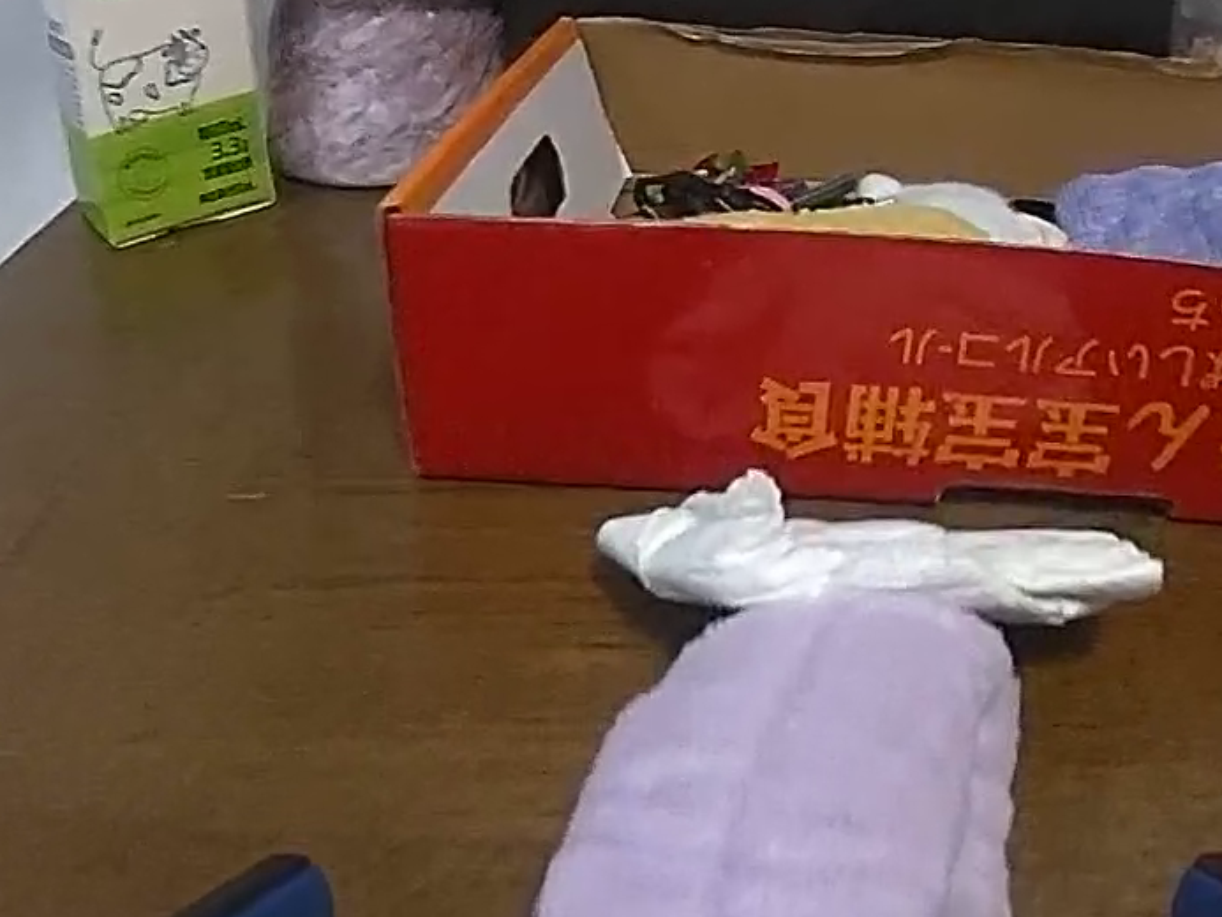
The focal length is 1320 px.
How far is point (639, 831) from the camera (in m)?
0.17
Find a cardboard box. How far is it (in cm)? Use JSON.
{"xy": [1013, 392], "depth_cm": 29.8}
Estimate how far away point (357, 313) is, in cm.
40.9
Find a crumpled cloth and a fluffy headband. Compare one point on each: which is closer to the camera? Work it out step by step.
Crumpled cloth: at (871, 563), depth ≈ 23.9 cm
Fluffy headband: at (792, 877), depth ≈ 15.7 cm
Comparison: 15.7 < 23.9
Answer: fluffy headband
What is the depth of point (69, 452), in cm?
33.7
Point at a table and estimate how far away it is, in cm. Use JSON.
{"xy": [60, 603], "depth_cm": 28.0}
